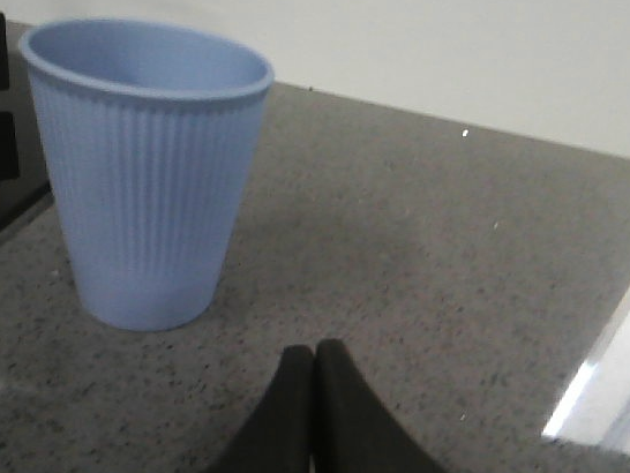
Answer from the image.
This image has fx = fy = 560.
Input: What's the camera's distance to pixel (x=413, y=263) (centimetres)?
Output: roughly 31.3 centimetres
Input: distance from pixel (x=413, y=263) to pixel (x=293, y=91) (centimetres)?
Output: roughly 26.9 centimetres
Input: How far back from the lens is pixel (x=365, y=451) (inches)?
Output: roughly 3.0 inches
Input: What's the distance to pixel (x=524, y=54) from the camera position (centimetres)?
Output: roughly 49.7 centimetres
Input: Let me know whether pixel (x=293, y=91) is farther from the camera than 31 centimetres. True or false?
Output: true
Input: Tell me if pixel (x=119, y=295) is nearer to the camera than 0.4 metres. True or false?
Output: true
